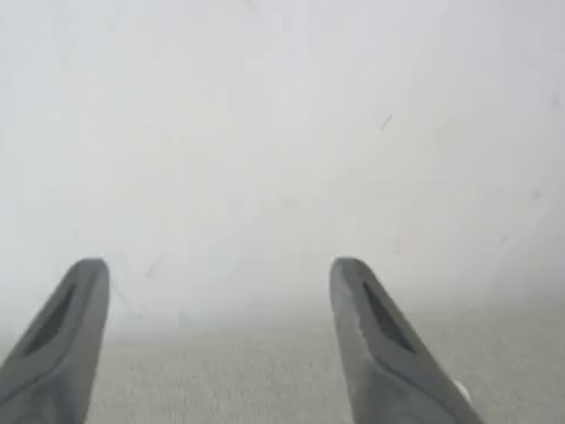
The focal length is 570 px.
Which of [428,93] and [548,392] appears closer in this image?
[548,392]

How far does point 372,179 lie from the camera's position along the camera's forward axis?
49.5 cm

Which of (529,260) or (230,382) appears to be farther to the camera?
(529,260)

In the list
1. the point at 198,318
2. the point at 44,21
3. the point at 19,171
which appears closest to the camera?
the point at 44,21

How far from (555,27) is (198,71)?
0.276 m

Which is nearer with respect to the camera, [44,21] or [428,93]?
[44,21]

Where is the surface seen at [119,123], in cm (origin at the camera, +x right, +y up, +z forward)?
(-12.5, 6.8, 42.7)

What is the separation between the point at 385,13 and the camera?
1.367ft

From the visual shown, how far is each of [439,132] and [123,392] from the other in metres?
0.319

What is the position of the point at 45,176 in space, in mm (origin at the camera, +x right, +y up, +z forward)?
(-188, 28, 442)

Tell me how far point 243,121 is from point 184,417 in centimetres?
21.9

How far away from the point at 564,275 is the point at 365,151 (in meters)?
0.274

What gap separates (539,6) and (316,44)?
0.171m

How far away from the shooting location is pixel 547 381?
388mm

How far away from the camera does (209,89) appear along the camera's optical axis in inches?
16.72

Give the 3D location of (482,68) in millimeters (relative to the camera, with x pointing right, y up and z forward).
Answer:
(156, 113, 456)

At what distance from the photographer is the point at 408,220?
1.729ft

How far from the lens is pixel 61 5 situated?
374mm

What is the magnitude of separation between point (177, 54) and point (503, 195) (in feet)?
1.040

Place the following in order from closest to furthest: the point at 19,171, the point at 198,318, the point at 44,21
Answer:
the point at 44,21, the point at 19,171, the point at 198,318

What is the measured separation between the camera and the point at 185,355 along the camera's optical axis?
16.67 inches

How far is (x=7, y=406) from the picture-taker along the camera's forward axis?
7.0cm

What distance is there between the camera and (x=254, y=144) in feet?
1.501
